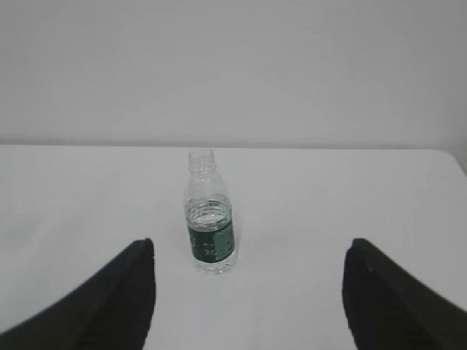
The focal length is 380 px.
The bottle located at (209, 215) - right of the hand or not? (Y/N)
N.
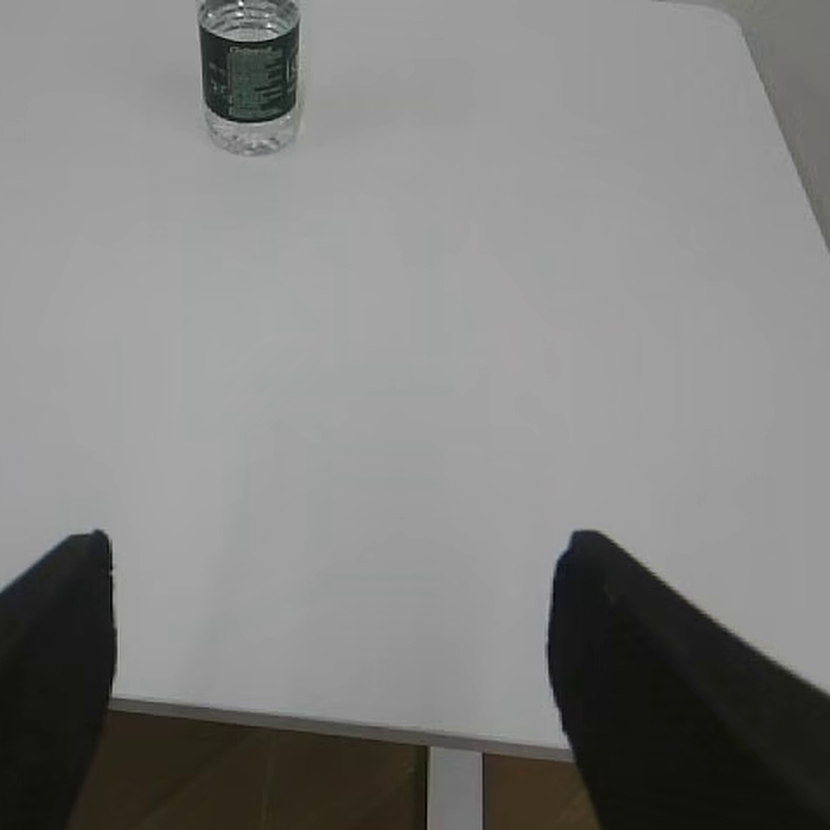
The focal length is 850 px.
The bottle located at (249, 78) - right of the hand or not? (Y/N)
N.
